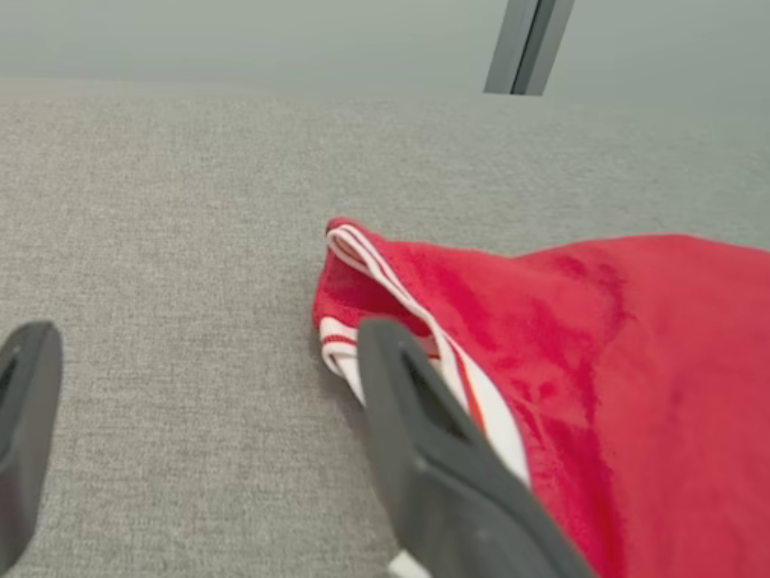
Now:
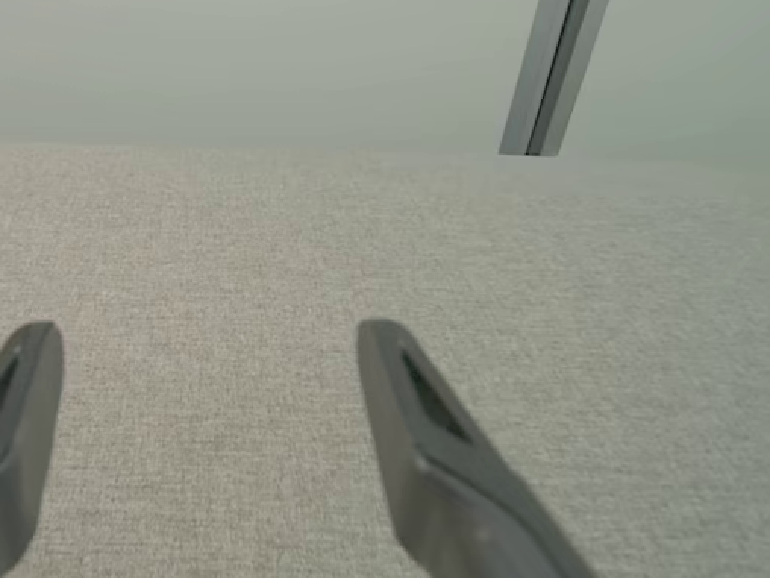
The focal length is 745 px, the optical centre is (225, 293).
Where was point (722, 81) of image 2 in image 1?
[702, 30]
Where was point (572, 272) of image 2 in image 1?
[549, 193]
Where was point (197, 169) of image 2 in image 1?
[183, 99]
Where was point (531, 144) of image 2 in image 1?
[513, 93]
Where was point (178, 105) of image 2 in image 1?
[162, 48]
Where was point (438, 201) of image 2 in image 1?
[421, 130]
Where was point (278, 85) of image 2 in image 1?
[263, 29]
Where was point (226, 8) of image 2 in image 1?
out of view
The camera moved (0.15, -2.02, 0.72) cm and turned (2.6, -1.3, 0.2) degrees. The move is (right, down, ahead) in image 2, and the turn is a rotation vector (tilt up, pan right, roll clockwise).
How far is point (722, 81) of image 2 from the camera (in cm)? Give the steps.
Match in image 1: (702, 30)
Lens distortion: too large to triangulate
Depth by eye ≈ 70.1 cm
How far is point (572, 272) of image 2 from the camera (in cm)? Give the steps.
Match in image 1: (549, 193)
Lens distortion: small
Without the rotation = (549, 193) rotated by (-2.6, 1.3, -0.2) degrees = (567, 225)
Disparity in y = 225 - 272 = -47 px
Pixels from centre = 225 - 293 = -68 px
Depth = (focal length * move down - pixels from centre * move ahead) / disparity = (745 * (-2.02) - (-68) * 0.72) / (-47) = (-1504.9 - (-48.96)) / (-47) = -1455.94 / (-47) = 31.0 cm
